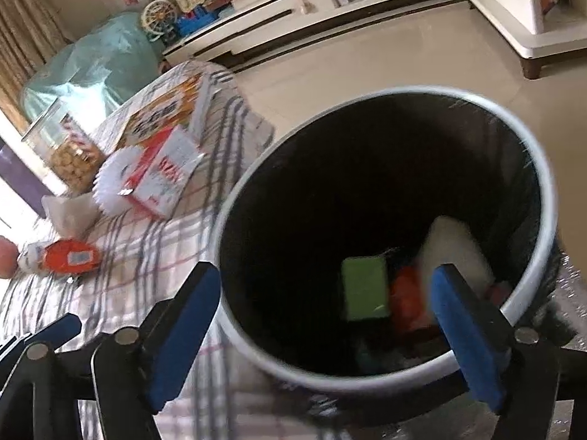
Can you measure the green packet at (364, 287) to the waste bin at (388, 234)? (in mm) No need to be exact. Digits only.
=> 66
Give me the width of the green packet, please. (in mm) No need to be exact. Digits only.
=> 35
Work out how far the green packet is from the camera's viewpoint. (in mm) No need to be exact. Digits only.
=> 249
